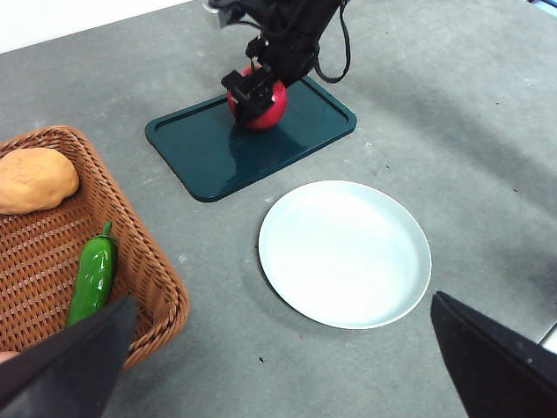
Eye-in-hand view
Along the viewing direction, how far away is the spot at <89, 358>? Answer in a sentence.
It's roughly 9.8cm from the lens.
Estimate the camera's range to the spot at <514, 192>. Answer in a sentence.
I'd estimate 52.1cm.
Find the depth of the spot at <501, 69>. Tell me briefly.
70.2cm or so.
